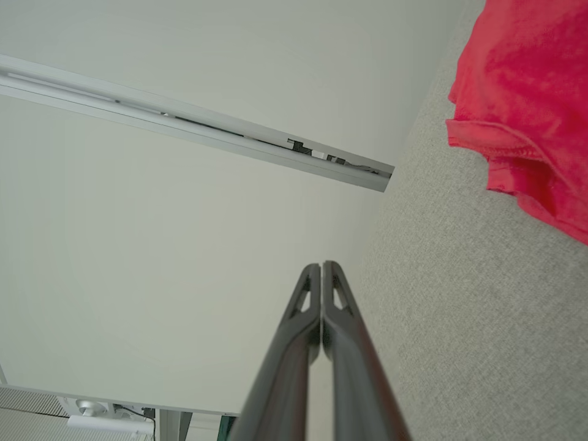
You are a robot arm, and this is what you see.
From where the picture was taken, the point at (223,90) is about 25.0 inches away.
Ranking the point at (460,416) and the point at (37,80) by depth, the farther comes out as the point at (37,80).
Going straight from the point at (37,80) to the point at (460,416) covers 32.9 inches.
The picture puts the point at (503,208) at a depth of 7.0 inches.
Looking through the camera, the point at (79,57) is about 23.4 inches away.
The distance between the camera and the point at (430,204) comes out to 10.4 inches.
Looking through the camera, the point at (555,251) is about 5.4 inches away.
